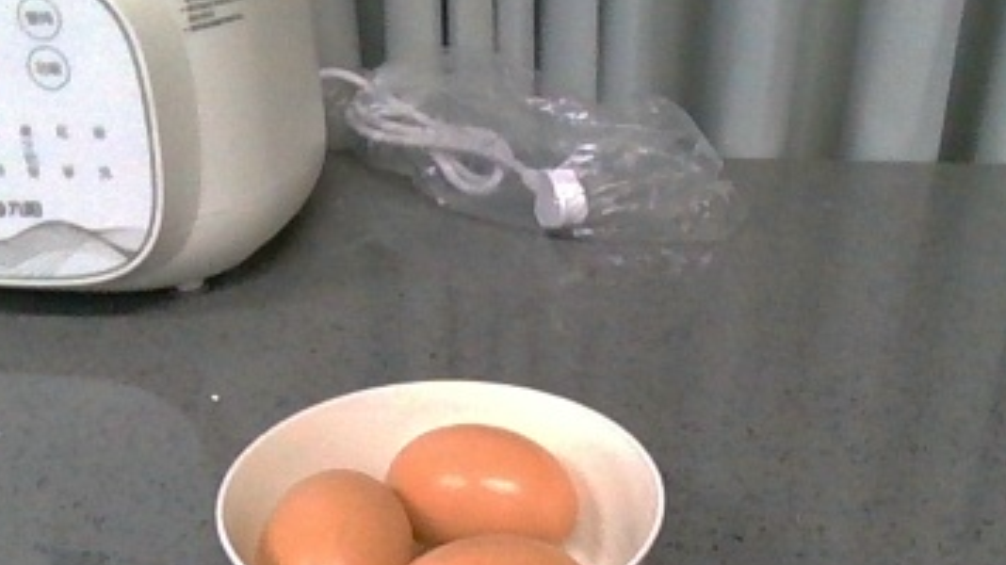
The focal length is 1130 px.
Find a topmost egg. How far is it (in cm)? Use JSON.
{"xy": [467, 478], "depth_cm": 32.1}
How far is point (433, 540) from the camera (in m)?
0.320
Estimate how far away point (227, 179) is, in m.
0.491
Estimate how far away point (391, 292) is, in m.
0.535
